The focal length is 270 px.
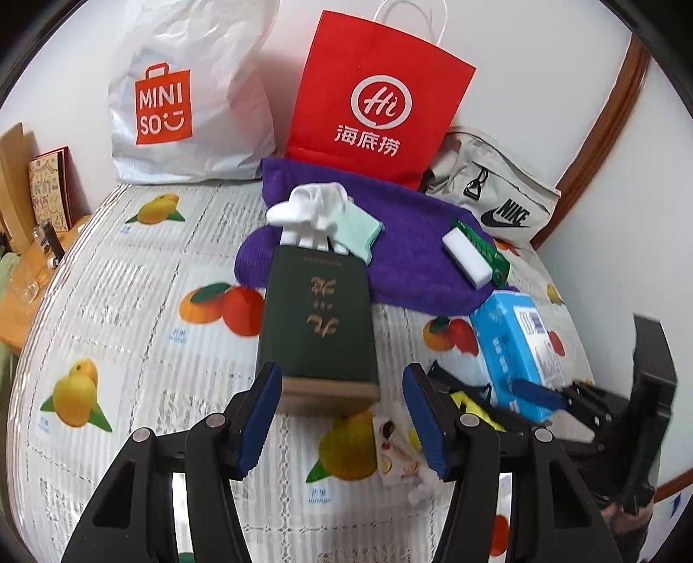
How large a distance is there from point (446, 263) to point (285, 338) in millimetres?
283

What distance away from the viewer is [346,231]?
0.954 feet

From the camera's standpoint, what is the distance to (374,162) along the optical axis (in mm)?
368

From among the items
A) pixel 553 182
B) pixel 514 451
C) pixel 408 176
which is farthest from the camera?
pixel 553 182

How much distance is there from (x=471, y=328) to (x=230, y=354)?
27.5cm

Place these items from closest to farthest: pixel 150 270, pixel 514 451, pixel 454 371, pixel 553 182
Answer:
pixel 514 451 < pixel 150 270 < pixel 454 371 < pixel 553 182

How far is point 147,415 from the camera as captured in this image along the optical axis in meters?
0.149

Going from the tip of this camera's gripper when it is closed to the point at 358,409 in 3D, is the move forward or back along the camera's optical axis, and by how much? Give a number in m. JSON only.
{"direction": "forward", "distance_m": 0.051}

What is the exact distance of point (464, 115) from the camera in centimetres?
40.1

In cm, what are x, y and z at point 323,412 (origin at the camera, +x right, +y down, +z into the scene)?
(-1.4, 8.1, 18.3)

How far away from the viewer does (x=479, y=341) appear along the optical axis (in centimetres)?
29.4

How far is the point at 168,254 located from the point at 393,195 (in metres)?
0.332

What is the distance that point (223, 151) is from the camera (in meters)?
0.275

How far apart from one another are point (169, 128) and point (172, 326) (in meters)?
0.227

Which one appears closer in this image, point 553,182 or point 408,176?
point 408,176

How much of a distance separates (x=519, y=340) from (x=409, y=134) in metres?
0.317

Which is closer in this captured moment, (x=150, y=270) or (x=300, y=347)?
(x=300, y=347)

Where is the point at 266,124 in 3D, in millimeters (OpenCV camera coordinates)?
(-106, -246, 302)

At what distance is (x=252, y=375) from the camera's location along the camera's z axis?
0.200 metres

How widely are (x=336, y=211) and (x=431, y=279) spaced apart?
14.6 centimetres

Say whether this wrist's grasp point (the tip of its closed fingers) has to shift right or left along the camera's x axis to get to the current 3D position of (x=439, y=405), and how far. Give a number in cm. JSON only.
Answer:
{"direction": "right", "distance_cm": 3.4}

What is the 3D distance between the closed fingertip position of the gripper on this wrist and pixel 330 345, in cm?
3.8

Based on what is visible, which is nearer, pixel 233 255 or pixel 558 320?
pixel 233 255

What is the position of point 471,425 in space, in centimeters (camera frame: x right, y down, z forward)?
(4.1, 4.0, 7.1)

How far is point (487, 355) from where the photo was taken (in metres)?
0.280

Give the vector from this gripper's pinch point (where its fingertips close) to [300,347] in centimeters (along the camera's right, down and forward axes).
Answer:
(-2.5, -0.6, 3.1)

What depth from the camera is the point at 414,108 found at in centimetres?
29.4
